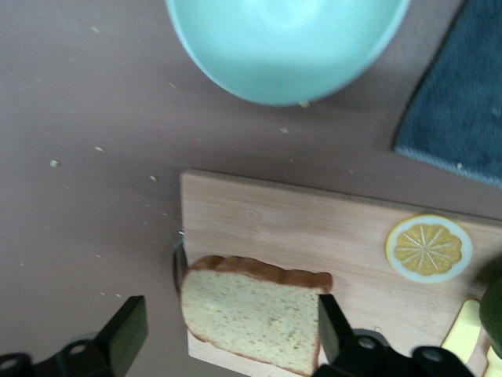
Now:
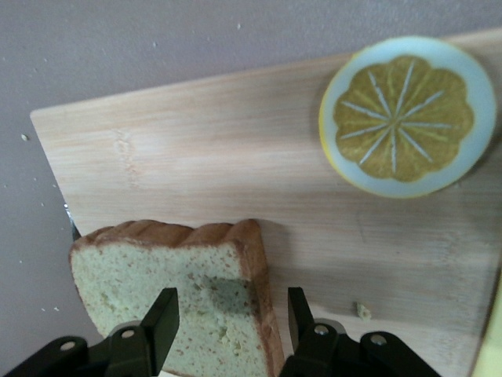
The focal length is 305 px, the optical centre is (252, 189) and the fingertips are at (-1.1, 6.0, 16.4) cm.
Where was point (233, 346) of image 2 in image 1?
[295, 343]
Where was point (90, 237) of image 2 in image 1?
[209, 264]
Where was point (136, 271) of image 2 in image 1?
[243, 291]
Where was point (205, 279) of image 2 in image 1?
[294, 304]
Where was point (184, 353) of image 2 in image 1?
[255, 343]
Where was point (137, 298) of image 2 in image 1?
[234, 307]
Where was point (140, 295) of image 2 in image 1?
[237, 305]
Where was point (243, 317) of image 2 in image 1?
[310, 328]
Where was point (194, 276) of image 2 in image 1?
[286, 301]
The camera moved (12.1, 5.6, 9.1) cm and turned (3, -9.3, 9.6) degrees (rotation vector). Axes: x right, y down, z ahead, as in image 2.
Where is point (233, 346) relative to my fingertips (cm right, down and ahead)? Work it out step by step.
Same point in image 1: (295, 343)
Lens distortion: small
Corrected for the turn = (295, 343) rotated by (-3, 9.3, -9.6) degrees = (378, 357)
Disparity in x = 378 - 233 = 145 px
Pixels from centre = 378 - 252 = 126 px
Depth = (focal length * move right - pixels from centre * move ahead) / disparity = (305 * 12.1 - 126 * 9.1) / 145 = (3690.5 - 1146.6) / 145 = 2543.9 / 145 = 17.5 cm
Right of the camera = (x - centre x) * depth / focal length = (233 - 252) * 17.5 / 305 = -1.1 cm
Down from the camera = (y - centre y) * depth / focal length = (346 - 189) * 17.5 / 305 = 9.0 cm
From the fingertips = (right, down, depth) - fingertips = (-1.1, 9.0, 17.5) - (-1.1, 6.0, 16.4) = (0.0, 3.0, 1.1) cm
Between the fingers? no
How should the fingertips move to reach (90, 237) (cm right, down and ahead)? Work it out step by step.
Same point in image 1: (209, 264)
Lens distortion: small
Corrected for the turn = (209, 264) rotated by (-3, 9.3, -9.6) degrees = (273, 283)
Disparity in x = 273 - 90 = 183 px
Pixels from centre = 273 - 252 = 21 px
Depth = (focal length * move right - pixels from centre * move ahead) / disparity = (305 * 12.1 - 21 * 9.1) / 183 = (3690.5 - 191.1) / 183 = 3499.4 / 183 = 19.1 cm
Right of the camera ≈ -10.3 cm
Down from the camera ≈ 3.0 cm
From the fingertips = (right, down, depth) - fingertips = (-10.3, 3.0, 19.1) - (-1.1, 6.0, 16.4) = (-9.2, -3.0, 2.7) cm
Between the fingers? no
